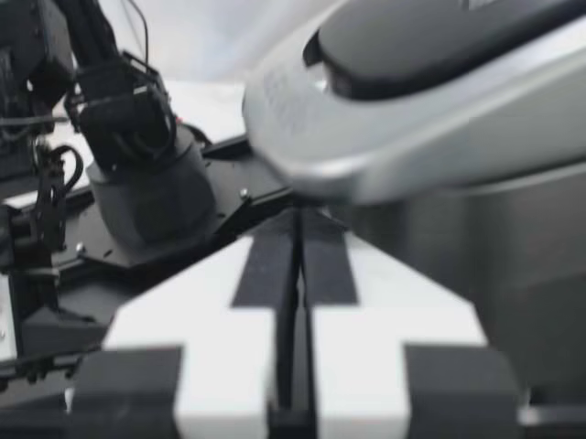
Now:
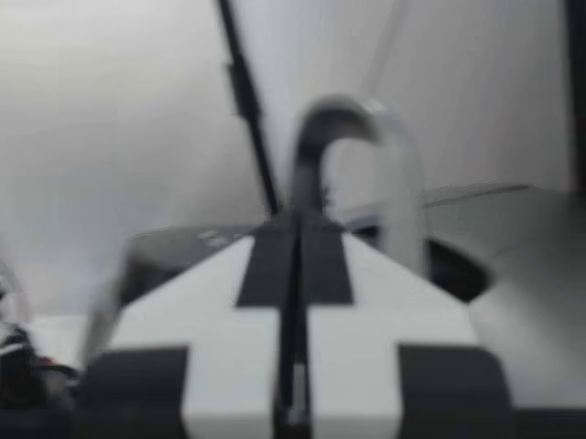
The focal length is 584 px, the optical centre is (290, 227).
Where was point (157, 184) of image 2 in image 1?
out of view
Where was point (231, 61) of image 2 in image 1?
out of view
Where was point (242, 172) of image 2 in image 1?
out of view
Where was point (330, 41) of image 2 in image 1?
out of view
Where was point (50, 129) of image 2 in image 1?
out of view
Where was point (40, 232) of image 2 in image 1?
out of view
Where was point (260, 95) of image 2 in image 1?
out of view
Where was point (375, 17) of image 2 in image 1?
out of view
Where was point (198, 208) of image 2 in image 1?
out of view
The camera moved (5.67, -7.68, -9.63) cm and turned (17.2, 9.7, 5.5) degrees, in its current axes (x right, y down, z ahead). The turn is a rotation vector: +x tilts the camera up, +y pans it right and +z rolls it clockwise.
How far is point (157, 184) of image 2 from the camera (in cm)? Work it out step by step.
Same point in image 1: out of view, so can't triangulate
Depth ≈ 90.7 cm
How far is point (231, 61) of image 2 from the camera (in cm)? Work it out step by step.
Same point in image 1: out of view, so can't triangulate
Depth ≈ 85.8 cm
